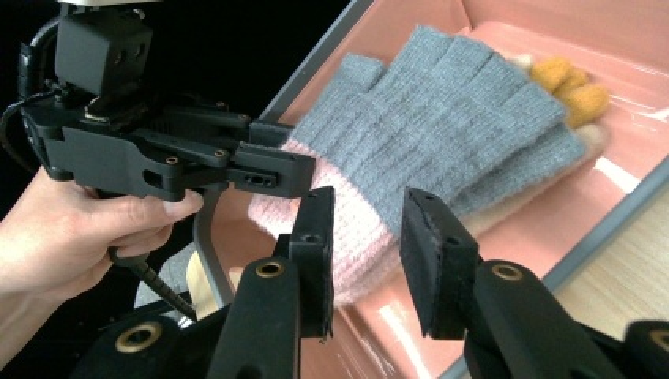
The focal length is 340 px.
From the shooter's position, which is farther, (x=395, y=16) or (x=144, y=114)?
(x=395, y=16)

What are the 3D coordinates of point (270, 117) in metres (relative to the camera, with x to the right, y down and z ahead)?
(-0.045, -0.050, 0.242)

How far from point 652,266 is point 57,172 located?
28.9 centimetres

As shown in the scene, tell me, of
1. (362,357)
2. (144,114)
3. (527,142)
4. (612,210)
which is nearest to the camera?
(612,210)

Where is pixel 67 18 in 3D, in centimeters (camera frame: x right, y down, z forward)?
(-11.6, -7.4, 14.8)

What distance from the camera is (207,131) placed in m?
0.212

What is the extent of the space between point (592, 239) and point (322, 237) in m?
0.091

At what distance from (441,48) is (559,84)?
71mm

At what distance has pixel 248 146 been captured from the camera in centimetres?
17.6

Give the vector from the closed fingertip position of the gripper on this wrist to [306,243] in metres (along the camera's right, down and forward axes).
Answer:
(-0.014, 0.005, -0.041)

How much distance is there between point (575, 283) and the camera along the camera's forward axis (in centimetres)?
17.9

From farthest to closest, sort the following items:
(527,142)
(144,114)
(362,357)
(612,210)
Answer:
(362,357) → (144,114) → (527,142) → (612,210)

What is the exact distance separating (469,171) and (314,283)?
114 millimetres

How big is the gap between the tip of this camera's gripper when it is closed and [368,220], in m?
0.062

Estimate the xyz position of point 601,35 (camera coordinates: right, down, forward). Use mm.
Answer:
(154, -88, 196)

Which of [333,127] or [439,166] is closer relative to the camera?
[439,166]

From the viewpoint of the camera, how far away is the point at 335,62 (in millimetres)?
241

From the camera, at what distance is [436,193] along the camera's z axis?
0.527 feet

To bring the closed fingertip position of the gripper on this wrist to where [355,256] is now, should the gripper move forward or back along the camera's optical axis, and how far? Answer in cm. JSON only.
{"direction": "forward", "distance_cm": 6.3}

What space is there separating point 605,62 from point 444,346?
195 mm

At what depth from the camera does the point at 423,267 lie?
7.6cm

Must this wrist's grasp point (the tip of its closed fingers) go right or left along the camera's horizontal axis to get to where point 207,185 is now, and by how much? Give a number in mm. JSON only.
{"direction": "left", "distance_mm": 73}

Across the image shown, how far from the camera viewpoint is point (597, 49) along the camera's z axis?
206mm

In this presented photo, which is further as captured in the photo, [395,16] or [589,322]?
[395,16]

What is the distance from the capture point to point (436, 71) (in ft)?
0.616

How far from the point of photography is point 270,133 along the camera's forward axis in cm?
20.8

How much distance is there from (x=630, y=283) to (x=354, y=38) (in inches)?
8.34
